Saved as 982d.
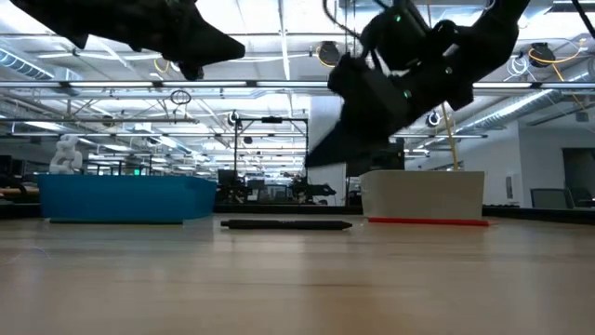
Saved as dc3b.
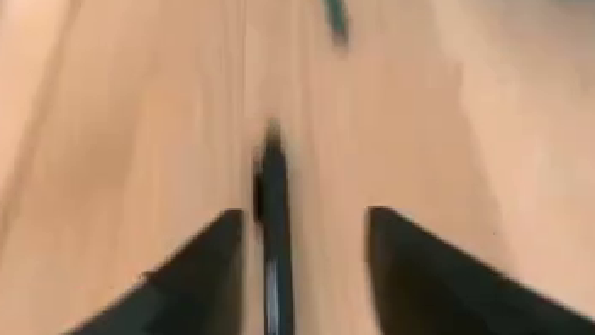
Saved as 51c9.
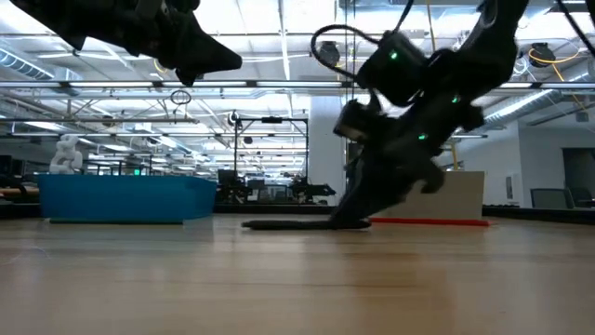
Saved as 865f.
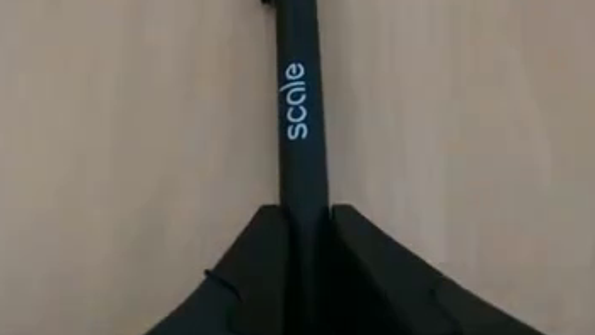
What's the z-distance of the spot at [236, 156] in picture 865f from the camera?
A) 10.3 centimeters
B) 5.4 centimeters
A)
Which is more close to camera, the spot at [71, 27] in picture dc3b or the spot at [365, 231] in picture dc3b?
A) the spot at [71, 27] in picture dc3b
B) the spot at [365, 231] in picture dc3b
B)
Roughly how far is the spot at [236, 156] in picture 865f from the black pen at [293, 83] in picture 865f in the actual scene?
1.7 centimeters.
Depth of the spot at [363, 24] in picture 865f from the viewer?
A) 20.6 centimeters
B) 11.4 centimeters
B)
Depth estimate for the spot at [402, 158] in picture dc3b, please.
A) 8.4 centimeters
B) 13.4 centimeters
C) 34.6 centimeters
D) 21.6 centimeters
D)
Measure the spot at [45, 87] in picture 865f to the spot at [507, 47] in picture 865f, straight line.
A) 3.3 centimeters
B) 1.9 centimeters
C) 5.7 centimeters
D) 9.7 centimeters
D)
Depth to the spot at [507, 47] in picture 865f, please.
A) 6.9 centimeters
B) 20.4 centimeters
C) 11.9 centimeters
C)
